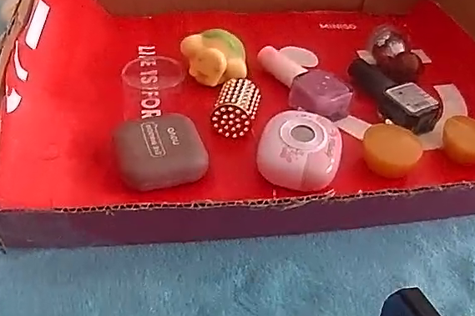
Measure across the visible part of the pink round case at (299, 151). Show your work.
True size ≈ 4.6 cm
Opposite edges: (258, 143), (340, 160)
Size in pixels = √((340 - 258)² + (160 - 143)²) = 84 px
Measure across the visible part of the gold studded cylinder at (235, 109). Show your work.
True size ≈ 4.0 cm
Opposite edges: (226, 137), (246, 77)
Size in pixels = √((246 - 226)² + (137 - 77)²) = 63 px
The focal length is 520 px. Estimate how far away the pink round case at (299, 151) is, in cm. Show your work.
Depth = focal length · true size / size in pixels = 520 · 4.6 / 84 = 28.5 cm
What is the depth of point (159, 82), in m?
0.359
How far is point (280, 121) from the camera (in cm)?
28.6
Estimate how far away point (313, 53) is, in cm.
39.8
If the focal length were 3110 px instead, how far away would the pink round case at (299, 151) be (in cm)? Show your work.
Depth = focal length · true size / size in pixels = 3110 · 4.6 / 84 = 170.3 cm
